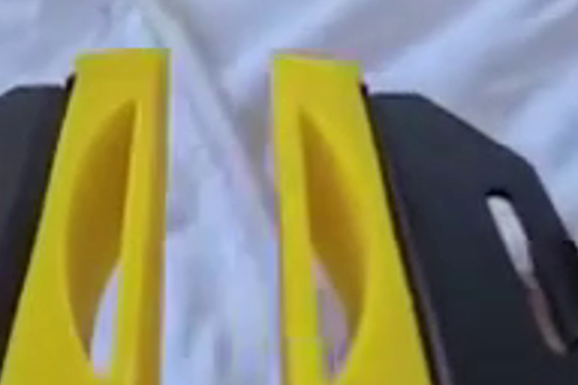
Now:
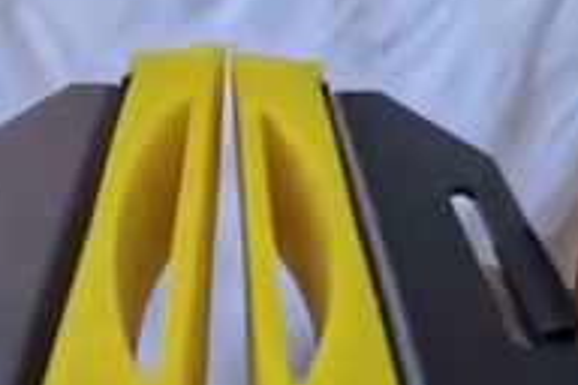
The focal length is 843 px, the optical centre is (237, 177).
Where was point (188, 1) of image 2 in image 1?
out of view
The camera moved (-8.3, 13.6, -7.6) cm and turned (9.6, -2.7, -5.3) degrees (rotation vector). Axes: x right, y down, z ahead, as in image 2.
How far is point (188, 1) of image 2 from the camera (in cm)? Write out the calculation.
In image 1: out of view, so can't triangulate
Estimated depth ≈ 26.7 cm
